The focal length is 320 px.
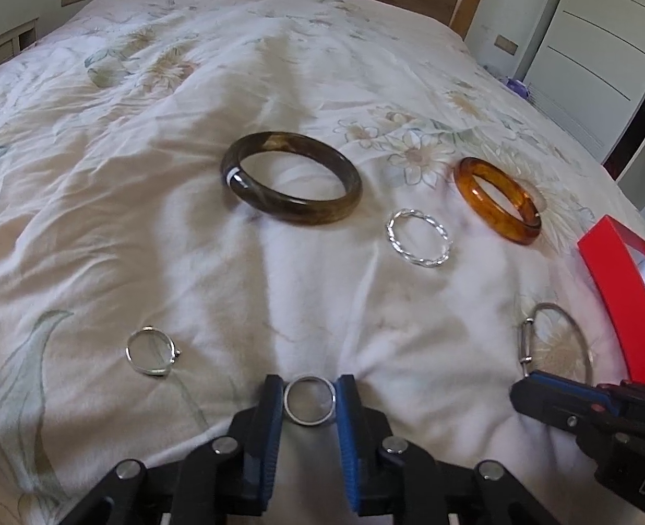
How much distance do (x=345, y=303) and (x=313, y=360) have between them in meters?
0.029

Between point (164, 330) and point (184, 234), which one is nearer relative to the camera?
point (164, 330)

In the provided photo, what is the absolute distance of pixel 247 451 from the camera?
7.2cm

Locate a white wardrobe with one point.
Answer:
[601,54]

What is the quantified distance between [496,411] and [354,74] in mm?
359

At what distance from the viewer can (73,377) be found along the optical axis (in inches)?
3.05

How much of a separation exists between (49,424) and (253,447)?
0.069m

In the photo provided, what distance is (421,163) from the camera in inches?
8.47

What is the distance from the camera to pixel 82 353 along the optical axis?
84 mm

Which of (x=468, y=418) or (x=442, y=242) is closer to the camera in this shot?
(x=468, y=418)

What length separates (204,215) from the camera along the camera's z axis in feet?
0.457

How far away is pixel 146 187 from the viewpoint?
0.420ft

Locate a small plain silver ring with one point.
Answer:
[309,421]

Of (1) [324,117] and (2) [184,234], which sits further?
(1) [324,117]

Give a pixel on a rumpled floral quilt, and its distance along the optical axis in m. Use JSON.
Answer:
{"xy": [106, 209], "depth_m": 0.113}

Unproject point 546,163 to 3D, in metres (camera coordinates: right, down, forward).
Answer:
(0.281, -0.134, 0.320)

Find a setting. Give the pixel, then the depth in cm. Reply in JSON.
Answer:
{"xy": [130, 353], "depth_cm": 9.5}

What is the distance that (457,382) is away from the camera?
0.119m

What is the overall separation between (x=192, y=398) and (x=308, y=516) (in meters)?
0.054

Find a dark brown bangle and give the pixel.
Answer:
(294, 212)

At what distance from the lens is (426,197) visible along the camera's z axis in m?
0.195

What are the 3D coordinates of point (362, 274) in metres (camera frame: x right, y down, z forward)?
(0.017, 0.005, 0.140)
